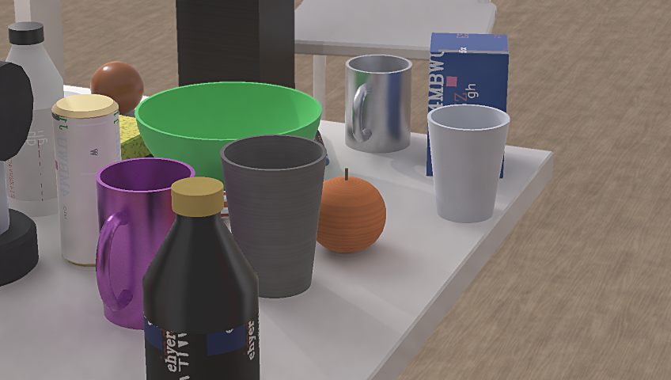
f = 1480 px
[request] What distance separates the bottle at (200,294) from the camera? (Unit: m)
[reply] roughly 0.84 m
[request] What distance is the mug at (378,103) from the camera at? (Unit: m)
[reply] roughly 1.45 m
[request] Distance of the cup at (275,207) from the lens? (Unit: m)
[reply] roughly 1.12 m
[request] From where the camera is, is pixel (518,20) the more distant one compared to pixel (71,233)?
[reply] yes
